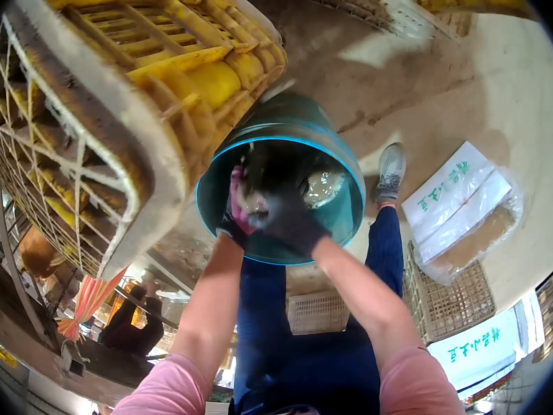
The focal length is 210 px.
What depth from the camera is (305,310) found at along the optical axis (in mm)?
1231

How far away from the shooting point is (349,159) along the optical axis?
0.305m

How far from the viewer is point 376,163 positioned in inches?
25.98

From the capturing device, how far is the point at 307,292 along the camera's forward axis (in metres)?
1.342

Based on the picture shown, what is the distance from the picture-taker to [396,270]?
0.517 m

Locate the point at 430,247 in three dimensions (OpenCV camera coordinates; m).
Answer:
(0.477, 0.125, 0.524)

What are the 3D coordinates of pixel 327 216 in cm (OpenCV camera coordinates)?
(12.3, 2.2, 50.9)

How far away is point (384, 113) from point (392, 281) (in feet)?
1.592

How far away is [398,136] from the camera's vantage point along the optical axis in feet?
1.869

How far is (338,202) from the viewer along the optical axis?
486 millimetres

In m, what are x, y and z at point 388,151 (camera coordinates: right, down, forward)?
(0.367, -0.179, 0.612)

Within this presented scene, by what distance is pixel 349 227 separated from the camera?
406 mm

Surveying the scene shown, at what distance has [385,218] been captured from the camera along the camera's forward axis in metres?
0.622

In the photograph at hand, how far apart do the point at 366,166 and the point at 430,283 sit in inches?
22.71
